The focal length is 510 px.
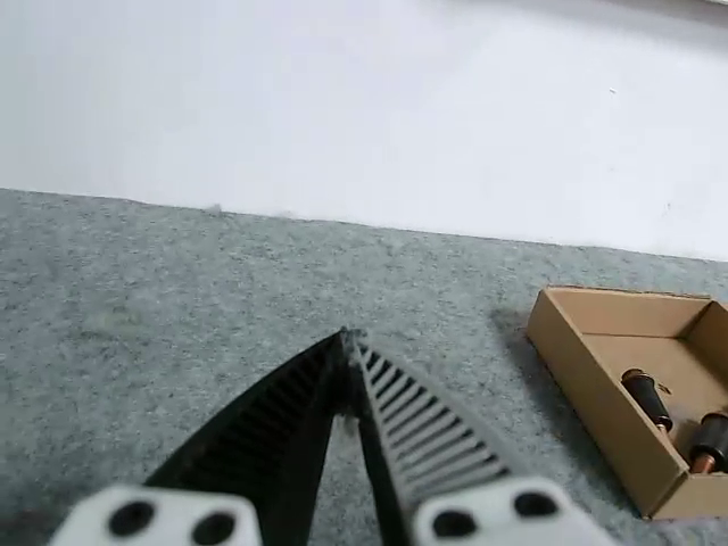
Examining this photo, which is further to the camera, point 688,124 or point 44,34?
point 688,124

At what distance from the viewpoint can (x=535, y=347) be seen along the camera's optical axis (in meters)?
0.368

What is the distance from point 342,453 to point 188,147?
0.295 metres

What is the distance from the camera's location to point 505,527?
0.071m

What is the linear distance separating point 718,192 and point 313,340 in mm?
461

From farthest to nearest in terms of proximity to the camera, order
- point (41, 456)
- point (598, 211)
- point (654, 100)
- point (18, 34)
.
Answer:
point (598, 211) → point (654, 100) → point (18, 34) → point (41, 456)

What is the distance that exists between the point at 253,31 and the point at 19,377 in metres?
0.284

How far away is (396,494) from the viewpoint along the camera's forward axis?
81 mm

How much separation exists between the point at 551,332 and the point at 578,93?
23.1cm

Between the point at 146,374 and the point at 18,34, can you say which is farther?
the point at 18,34

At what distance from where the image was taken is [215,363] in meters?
0.299

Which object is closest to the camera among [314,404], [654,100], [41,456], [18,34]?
[314,404]

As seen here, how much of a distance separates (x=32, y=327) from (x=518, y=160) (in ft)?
1.328

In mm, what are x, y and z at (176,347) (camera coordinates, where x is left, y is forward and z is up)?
(111, 305, -44)

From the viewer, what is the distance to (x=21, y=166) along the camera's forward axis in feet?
1.392

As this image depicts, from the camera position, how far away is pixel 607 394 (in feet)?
0.948

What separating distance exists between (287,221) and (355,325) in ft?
0.510

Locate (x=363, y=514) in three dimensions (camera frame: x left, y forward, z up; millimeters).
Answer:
(0, 235, -110)

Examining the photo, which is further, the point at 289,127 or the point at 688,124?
the point at 688,124

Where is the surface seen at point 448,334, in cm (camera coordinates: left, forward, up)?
(-6.1, 36.3, -4.4)

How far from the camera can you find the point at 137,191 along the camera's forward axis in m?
0.447

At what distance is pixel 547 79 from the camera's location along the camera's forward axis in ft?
1.441

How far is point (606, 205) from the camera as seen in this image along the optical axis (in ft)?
1.703
